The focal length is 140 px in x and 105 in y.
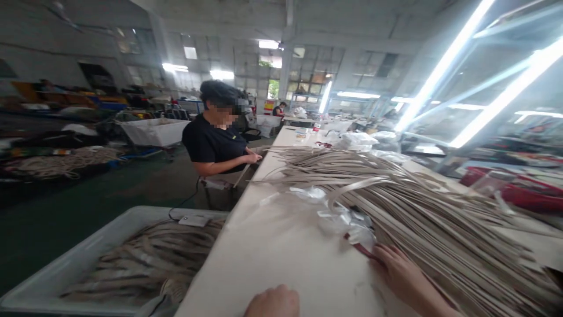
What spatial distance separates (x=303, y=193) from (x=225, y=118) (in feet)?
2.526

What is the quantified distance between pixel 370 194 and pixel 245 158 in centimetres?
68.9

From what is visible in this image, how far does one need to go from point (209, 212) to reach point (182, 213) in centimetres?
15.1

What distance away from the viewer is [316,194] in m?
0.511

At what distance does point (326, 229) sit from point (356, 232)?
0.281 ft

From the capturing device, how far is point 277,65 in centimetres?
733.5

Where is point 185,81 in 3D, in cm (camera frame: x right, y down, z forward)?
(-522.3, -565.4, 738.8)

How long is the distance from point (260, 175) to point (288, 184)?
0.173m

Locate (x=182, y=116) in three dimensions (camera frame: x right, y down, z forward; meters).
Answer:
(-2.993, -1.742, 4.114)

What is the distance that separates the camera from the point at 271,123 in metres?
4.282

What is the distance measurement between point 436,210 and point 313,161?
1.670 ft

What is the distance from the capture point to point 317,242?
15.30 inches

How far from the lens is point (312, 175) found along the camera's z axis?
62.0 centimetres

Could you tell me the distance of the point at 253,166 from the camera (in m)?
1.124

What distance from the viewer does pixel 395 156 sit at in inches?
45.44

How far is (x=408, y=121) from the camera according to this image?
1.390m

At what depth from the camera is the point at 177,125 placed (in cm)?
200.3

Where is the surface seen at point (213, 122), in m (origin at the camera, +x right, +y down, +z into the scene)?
(-0.384, -0.281, 0.770)
